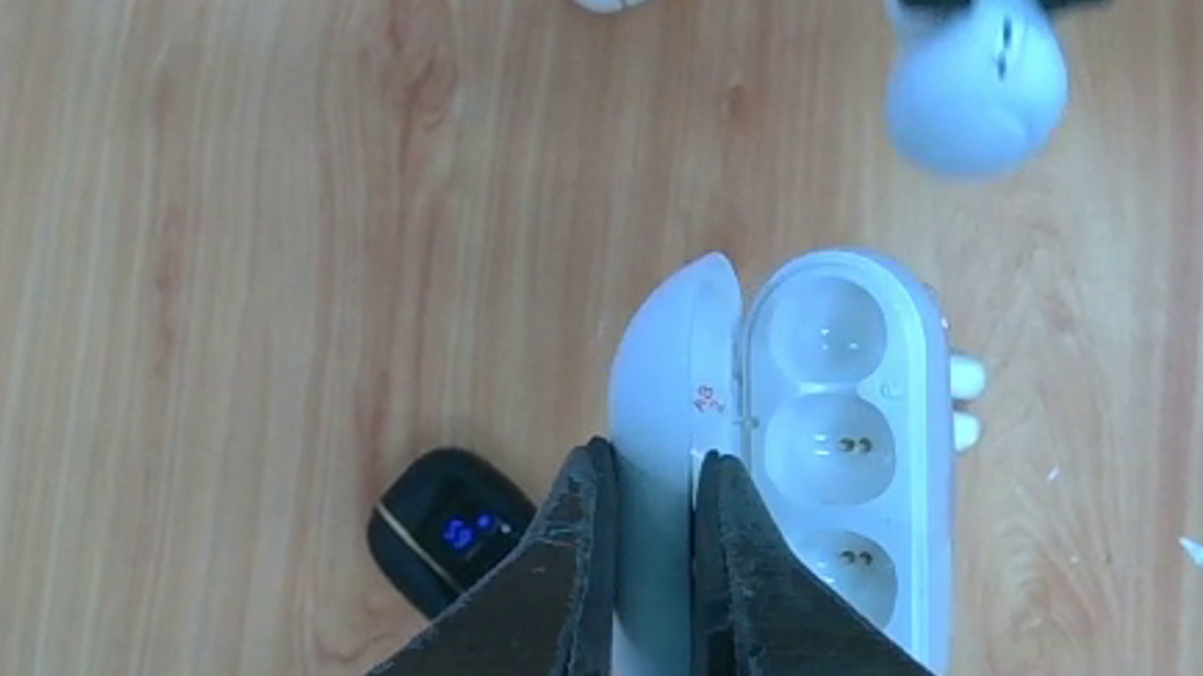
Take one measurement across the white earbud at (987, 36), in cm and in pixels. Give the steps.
Actual size ~ 1.3 cm
Edge pixels: (899, 36), (1051, 36)
Size in pixels = 1051 - 899 = 152 px
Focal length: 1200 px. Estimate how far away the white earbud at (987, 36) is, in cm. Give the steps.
Depth = focal length * actual size / size in pixels = 1200 * 1.3 / 152 = 10.3 cm
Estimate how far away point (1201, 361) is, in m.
0.347
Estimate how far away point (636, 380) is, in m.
0.142
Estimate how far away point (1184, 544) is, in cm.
34.1
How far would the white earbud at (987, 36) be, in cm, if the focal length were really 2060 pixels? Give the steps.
Depth = focal length * actual size / size in pixels = 2060 * 1.3 / 152 = 17.6 cm
